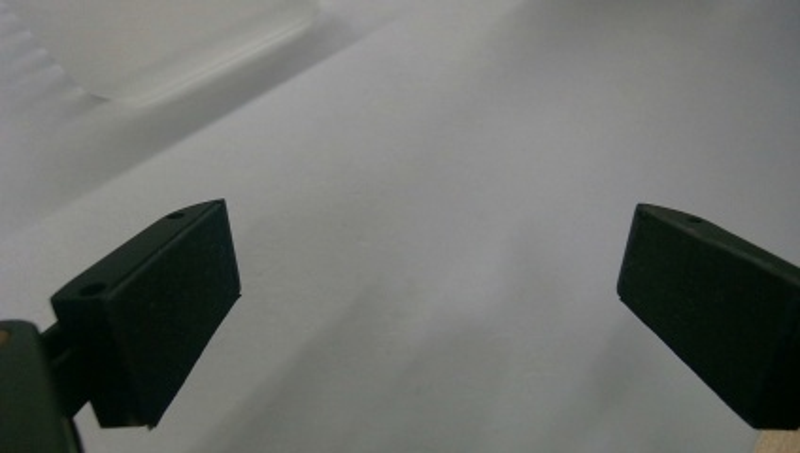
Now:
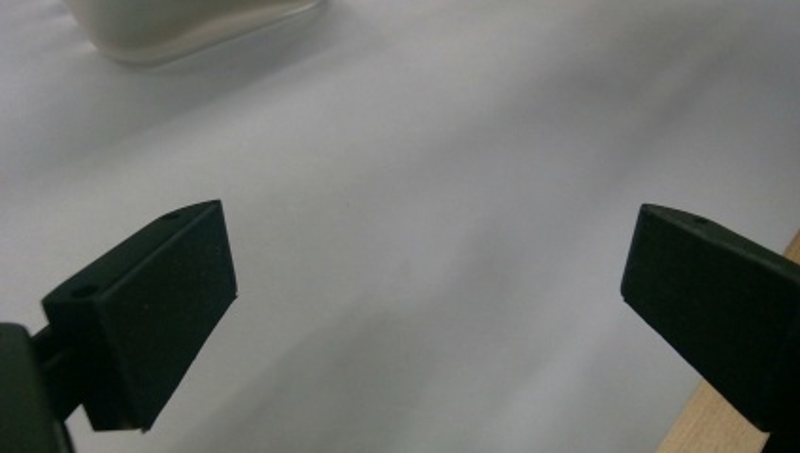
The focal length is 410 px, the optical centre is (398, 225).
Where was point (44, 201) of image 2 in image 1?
[34, 249]
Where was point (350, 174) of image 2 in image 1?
[347, 188]
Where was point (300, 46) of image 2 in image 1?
[289, 62]
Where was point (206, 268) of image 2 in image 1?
on the gripper
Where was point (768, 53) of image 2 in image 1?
out of view
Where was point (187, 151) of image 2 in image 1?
[177, 183]
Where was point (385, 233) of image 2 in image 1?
[389, 247]
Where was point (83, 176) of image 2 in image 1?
[73, 219]
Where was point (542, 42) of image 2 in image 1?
[544, 26]
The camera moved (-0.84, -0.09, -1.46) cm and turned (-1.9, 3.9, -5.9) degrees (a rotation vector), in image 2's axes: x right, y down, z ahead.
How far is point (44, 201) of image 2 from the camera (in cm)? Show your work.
Same point in image 1: (34, 249)
Lens distortion: small
Corrected for the turn = (34, 249) rotated by (1.9, -3.9, 5.9) degrees = (-19, 195)
Shift in x = -19 - 44 = -63 px
Pixels from centre = -19 - 398 = -417 px
Depth = (focal length * move right - pixels from centre * move ahead) / shift = (410 * (-0.84) - (-417) * (-1.46)) / (-63) = (-344.4 - 608.82) / (-63) = -953.22 / (-63) = 15.1 cm
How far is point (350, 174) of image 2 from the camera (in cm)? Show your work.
Same point in image 1: (347, 188)
Lens distortion: small
Corrected for the turn = (347, 188) rotated by (1.9, -3.9, 5.9) degrees = (323, 167)
Shift in x = 323 - 350 = -27 px
Pixels from centre = 323 - 398 = -75 px
Depth = (focal length * move right - pixels from centre * move ahead) / shift = (410 * (-0.84) - (-75) * (-1.46)) / (-27) = (-344.4 - 109.5) / (-27) = -453.9 / (-27) = 16.8 cm
